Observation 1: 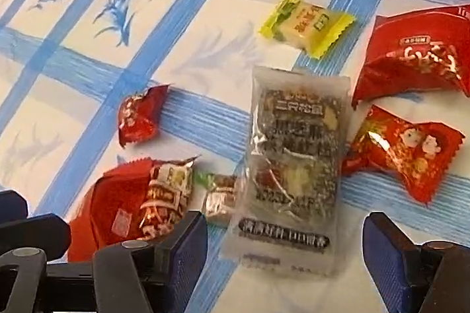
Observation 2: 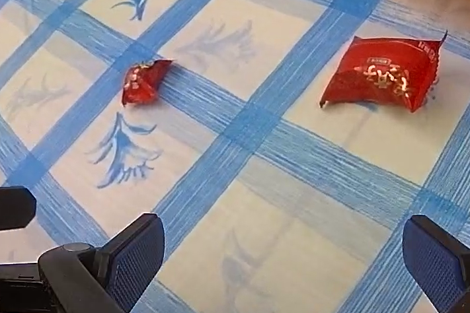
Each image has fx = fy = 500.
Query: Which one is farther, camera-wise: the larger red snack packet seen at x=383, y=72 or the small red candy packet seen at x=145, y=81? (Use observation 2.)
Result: The small red candy packet
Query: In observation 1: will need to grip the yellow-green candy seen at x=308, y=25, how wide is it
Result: 25 mm
